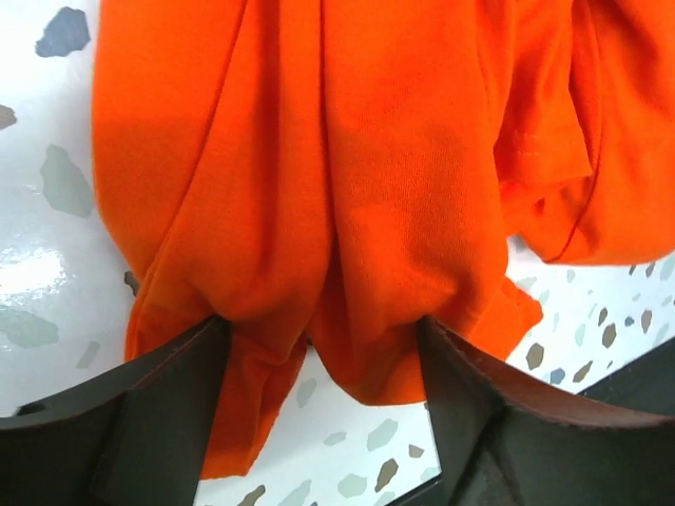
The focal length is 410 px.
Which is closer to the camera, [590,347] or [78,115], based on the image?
[78,115]

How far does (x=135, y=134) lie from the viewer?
0.372 feet

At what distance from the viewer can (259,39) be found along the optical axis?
4.62 inches

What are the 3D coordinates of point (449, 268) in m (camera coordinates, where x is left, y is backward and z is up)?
(-0.033, -0.130, -0.004)

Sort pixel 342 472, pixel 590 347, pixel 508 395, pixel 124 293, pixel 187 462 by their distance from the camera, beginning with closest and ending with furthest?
1. pixel 508 395
2. pixel 187 462
3. pixel 124 293
4. pixel 342 472
5. pixel 590 347

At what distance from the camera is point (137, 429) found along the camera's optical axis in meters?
0.082

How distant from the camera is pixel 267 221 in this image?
127 mm

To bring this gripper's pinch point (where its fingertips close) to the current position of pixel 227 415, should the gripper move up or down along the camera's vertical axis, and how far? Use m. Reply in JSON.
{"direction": "down", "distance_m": 0.032}

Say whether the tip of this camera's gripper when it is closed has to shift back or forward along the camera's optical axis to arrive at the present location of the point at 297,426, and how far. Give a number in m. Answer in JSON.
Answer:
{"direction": "forward", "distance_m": 0.034}

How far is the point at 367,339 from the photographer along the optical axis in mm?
139

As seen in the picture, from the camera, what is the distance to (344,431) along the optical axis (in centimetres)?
19.5

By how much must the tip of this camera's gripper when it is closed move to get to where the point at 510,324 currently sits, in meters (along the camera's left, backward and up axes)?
(-0.092, -0.058, -0.010)

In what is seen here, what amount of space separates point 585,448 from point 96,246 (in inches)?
5.34

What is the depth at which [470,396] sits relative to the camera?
91mm

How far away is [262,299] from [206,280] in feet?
0.060

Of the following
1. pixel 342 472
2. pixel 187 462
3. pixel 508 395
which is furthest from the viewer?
pixel 342 472

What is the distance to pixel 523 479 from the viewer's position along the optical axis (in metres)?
0.066

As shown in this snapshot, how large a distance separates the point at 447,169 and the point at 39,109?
11.6 cm

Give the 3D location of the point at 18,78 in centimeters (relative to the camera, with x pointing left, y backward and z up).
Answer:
(8.7, -10.9, 4.8)

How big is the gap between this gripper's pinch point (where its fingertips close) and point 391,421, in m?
0.090

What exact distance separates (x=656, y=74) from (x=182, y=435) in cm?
18.9

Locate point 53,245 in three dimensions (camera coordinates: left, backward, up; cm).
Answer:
(8.8, -12.3, 0.3)

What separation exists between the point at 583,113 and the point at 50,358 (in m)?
0.203

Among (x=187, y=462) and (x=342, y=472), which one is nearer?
(x=187, y=462)

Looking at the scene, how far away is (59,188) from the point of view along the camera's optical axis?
4.71 inches

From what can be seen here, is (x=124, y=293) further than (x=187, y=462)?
Yes

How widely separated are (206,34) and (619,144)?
0.150 meters
